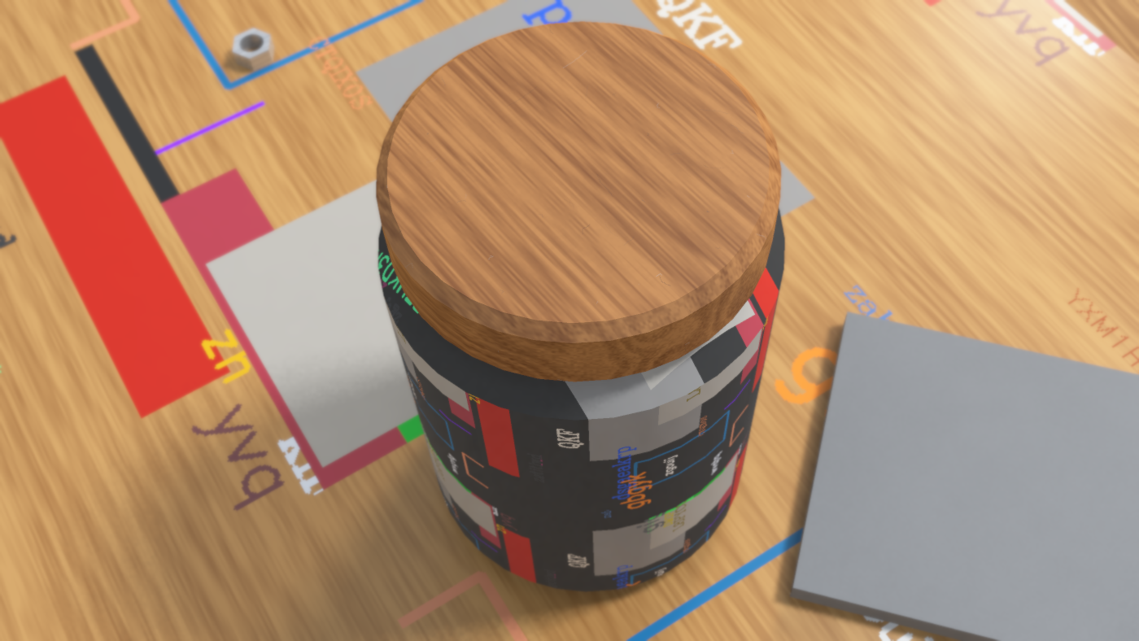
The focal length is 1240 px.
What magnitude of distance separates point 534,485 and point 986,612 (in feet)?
0.33

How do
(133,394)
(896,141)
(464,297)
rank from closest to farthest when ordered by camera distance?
(464,297) → (133,394) → (896,141)

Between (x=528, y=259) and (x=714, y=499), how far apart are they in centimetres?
8.1

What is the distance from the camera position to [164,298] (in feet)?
0.97

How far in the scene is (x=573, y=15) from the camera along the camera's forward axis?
340 mm

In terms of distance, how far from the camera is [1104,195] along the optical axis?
0.30 m

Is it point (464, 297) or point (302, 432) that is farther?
point (302, 432)

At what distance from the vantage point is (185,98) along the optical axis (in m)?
0.33

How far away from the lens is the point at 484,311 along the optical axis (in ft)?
0.56

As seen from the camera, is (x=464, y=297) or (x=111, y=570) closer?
(x=464, y=297)

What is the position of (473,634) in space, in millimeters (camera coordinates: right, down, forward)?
(-19, 63, 251)

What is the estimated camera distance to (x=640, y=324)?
170 millimetres

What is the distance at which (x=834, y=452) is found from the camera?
0.864 feet

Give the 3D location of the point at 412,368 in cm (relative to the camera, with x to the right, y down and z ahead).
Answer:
(-2.6, 0.8, 20.2)

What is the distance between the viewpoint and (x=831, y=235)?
0.982ft

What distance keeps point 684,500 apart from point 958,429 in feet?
0.25

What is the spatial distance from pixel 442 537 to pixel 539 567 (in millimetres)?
30
